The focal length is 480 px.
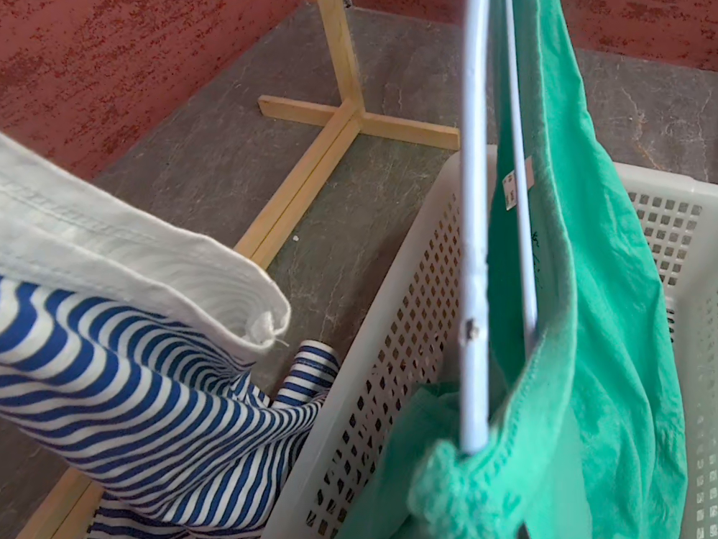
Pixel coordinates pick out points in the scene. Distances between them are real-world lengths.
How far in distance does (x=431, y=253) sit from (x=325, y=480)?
0.538 ft

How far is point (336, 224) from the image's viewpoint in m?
0.54

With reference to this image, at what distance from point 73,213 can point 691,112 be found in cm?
64.7

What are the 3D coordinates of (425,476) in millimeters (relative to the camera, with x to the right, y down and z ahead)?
(10, 28, 72)

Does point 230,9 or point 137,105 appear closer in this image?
point 137,105

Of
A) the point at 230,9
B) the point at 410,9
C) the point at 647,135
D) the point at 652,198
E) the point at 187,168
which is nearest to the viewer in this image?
the point at 652,198

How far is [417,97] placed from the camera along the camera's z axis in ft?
2.13

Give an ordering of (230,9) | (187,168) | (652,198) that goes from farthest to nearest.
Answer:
(230,9) → (187,168) → (652,198)

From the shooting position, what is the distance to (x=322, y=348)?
0.39 m

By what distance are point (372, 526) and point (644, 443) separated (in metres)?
0.16

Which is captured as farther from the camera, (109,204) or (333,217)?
(333,217)

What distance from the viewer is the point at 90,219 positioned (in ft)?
0.51

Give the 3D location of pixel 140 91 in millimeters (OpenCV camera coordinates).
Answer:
(-263, -213, 687)

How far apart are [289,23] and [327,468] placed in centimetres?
73.0

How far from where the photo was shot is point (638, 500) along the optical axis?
0.24m

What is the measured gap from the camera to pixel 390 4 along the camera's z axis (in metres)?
0.89

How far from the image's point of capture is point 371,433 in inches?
12.79

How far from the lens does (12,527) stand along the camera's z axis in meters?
0.42

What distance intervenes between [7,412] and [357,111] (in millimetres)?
498

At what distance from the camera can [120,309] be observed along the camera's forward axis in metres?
0.17

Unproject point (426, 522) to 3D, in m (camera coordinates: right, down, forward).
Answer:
(0.010, 0.033, 0.069)

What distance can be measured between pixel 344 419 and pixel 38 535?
0.21 m

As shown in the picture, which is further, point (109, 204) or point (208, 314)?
point (208, 314)
